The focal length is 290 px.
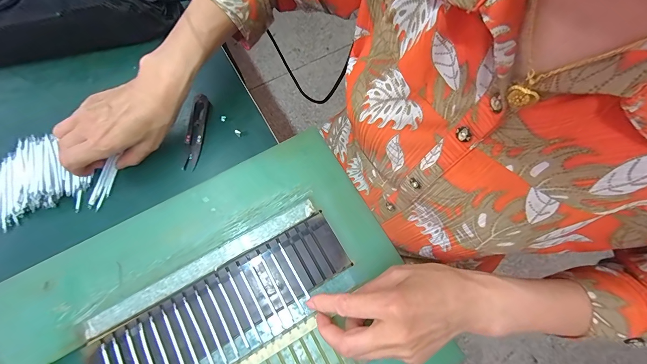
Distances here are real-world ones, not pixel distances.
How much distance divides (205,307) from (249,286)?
0.154 feet

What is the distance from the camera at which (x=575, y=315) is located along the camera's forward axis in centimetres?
24.5

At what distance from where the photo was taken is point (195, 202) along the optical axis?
33.7 cm

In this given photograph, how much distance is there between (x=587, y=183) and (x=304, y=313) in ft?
0.832

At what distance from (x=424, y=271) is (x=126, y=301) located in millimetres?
294

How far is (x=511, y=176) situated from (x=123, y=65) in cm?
48.5

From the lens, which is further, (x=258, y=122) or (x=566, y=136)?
(x=258, y=122)

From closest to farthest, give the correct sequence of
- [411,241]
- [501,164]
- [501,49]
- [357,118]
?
[501,49] < [501,164] < [357,118] < [411,241]

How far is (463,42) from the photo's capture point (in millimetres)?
195

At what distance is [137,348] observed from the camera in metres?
0.283

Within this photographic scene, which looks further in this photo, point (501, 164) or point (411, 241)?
point (411, 241)

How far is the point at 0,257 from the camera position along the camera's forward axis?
312mm

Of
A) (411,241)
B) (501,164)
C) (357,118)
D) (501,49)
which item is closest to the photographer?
(501,49)

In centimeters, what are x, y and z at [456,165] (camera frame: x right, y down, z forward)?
(11.0, -1.3, 24.5)

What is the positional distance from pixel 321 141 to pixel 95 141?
23.3 centimetres

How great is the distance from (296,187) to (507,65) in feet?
0.767

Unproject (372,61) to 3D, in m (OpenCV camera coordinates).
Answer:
(0.044, -0.108, 0.264)

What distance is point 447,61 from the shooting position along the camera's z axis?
217 mm

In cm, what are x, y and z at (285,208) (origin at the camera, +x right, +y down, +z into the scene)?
(-4.3, 3.0, 33.6)

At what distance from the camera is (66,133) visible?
0.985 ft

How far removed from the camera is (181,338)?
28.8cm

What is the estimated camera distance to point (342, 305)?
0.800 feet

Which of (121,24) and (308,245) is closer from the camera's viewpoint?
(308,245)
